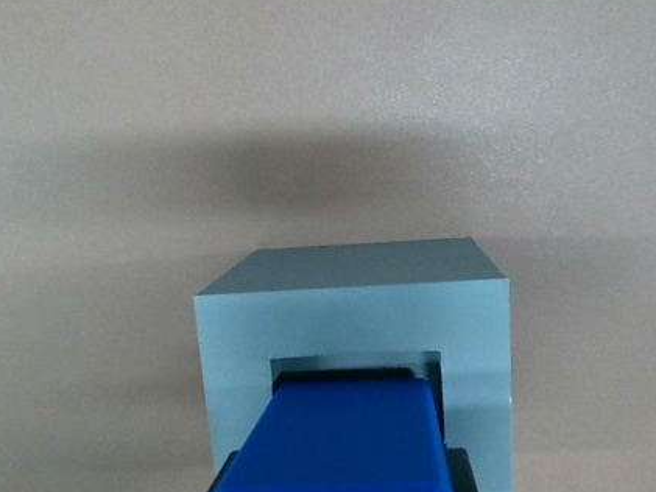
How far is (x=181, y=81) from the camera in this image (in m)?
0.244

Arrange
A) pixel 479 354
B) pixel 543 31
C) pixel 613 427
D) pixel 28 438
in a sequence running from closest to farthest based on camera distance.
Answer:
pixel 479 354 → pixel 543 31 → pixel 613 427 → pixel 28 438

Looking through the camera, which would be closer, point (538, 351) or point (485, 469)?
point (485, 469)

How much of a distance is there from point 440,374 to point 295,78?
5.15 inches

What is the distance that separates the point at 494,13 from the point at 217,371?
0.546 ft

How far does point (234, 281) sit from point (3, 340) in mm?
135

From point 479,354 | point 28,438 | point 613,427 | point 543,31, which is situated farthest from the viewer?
point 28,438

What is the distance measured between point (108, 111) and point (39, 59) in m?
0.032

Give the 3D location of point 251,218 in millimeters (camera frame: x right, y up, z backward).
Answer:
(-30, 11, -250)

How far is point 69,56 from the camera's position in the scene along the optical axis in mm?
247

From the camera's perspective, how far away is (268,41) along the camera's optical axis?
0.238 meters

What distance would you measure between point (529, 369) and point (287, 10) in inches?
6.93

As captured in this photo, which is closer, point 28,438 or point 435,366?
point 435,366

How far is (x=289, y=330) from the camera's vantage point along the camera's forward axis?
0.565 feet

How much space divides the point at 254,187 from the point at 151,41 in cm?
6.9

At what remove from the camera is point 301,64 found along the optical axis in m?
0.238

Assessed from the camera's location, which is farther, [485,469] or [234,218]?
[234,218]

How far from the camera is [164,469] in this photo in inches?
10.67

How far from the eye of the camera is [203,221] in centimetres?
25.2

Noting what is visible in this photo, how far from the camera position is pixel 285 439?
13.5cm

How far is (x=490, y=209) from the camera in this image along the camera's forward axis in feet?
0.785

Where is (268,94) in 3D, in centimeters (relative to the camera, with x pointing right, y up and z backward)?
(-2.3, 6.0, -24.1)

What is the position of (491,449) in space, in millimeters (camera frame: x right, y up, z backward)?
(48, -60, -171)
